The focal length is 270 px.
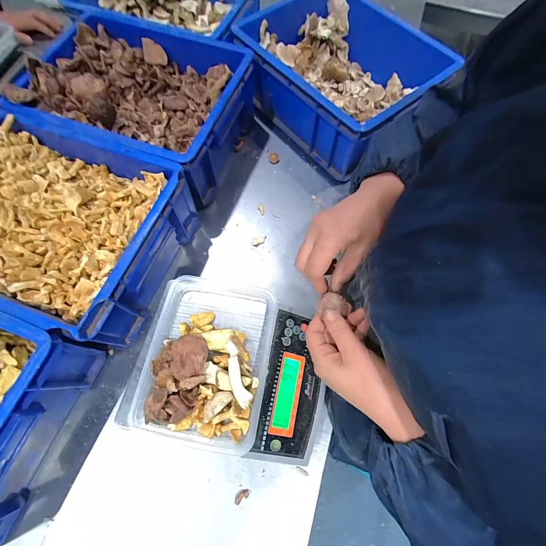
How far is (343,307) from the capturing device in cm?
28.7

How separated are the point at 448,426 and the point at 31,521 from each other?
1.627 feet

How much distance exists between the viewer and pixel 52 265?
1.214 feet

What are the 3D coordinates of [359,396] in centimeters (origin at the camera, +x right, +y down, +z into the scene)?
(7.9, 11.2, 24.8)

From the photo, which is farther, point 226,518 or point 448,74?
point 448,74

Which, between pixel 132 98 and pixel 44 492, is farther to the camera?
pixel 132 98

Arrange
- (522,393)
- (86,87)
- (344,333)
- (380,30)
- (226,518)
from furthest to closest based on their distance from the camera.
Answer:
(380,30) → (86,87) → (226,518) → (344,333) → (522,393)

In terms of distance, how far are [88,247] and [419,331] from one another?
0.411 meters

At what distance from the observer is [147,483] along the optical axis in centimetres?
35.9

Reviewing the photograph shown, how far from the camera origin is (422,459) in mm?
219

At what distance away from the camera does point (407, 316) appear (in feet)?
0.619

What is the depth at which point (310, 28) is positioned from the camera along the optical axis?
599 millimetres

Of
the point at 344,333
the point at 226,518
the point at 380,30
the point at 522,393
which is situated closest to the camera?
the point at 522,393

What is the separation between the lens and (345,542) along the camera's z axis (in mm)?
913

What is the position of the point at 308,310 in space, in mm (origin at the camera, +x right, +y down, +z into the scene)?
(58, 63, 453)

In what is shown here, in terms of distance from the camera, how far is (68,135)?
1.382ft

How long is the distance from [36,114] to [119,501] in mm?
582

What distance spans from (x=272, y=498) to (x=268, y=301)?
0.848 ft

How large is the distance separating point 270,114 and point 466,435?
642mm

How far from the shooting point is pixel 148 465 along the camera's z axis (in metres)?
0.365

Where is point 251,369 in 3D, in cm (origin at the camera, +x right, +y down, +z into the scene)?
(-2.5, 11.3, 31.9)

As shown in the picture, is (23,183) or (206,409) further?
(23,183)

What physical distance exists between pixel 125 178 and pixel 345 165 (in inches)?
15.06
